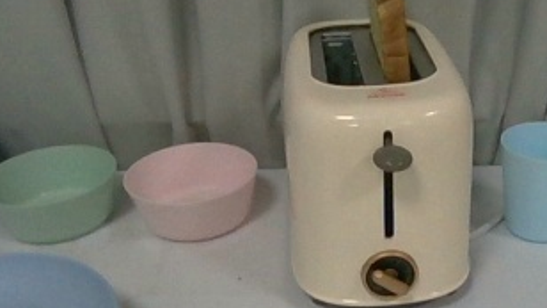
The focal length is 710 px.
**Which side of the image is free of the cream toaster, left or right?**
left

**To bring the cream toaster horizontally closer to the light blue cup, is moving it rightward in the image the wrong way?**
no

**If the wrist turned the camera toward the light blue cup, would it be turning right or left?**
right

